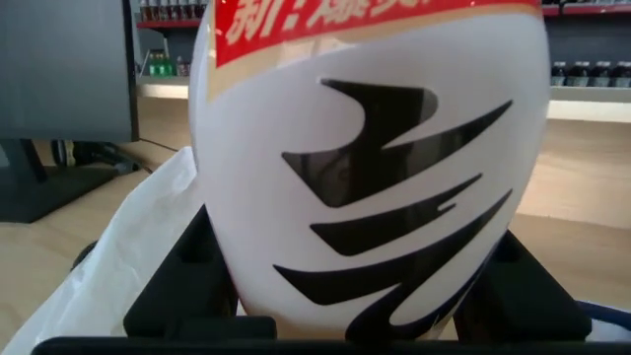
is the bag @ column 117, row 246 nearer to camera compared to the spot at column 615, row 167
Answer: yes
